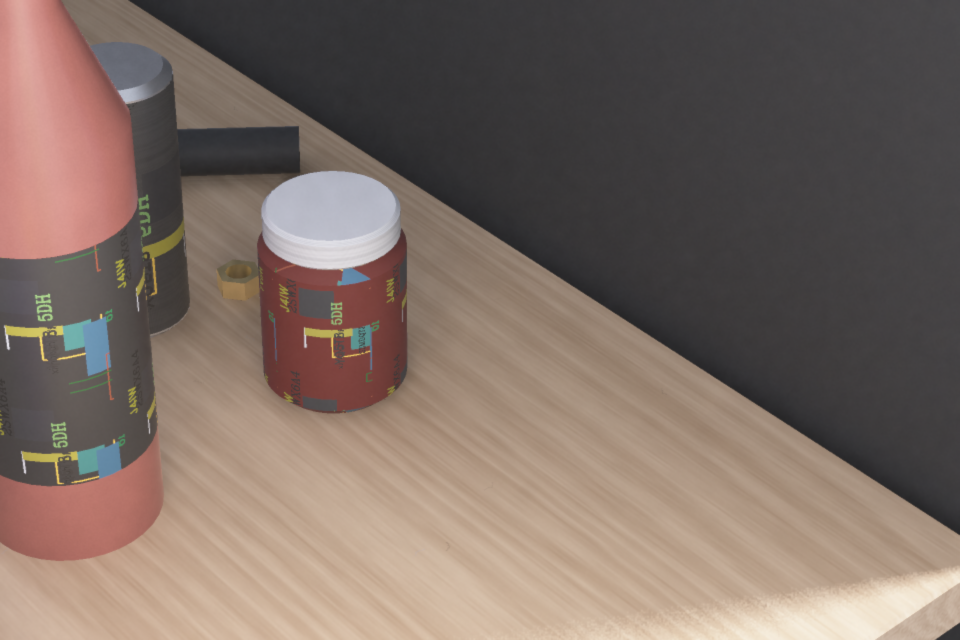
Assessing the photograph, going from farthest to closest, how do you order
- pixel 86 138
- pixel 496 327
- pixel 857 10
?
1. pixel 496 327
2. pixel 857 10
3. pixel 86 138

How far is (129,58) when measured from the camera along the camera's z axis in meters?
0.98

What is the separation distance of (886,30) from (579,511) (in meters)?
0.24

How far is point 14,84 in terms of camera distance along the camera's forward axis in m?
0.80

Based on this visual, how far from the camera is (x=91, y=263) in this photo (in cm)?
83.5

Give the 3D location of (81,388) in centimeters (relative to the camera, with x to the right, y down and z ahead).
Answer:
(-15.6, 2.7, 86.3)

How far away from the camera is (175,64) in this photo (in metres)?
1.25

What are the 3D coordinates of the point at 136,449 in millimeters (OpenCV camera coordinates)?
(-140, 53, 899)

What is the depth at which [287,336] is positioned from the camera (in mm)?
969

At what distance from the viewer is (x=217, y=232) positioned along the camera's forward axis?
1114 millimetres

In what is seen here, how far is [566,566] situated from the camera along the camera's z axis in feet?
2.99

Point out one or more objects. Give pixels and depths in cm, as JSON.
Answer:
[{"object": "jar", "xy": [333, 291], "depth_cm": 94.8}]

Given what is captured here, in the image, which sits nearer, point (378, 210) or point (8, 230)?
point (8, 230)

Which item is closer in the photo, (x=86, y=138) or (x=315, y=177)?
(x=86, y=138)

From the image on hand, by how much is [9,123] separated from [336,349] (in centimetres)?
21.6

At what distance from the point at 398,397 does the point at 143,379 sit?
0.498 ft

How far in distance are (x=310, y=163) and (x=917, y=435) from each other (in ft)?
1.24

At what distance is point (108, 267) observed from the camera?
84.2 cm
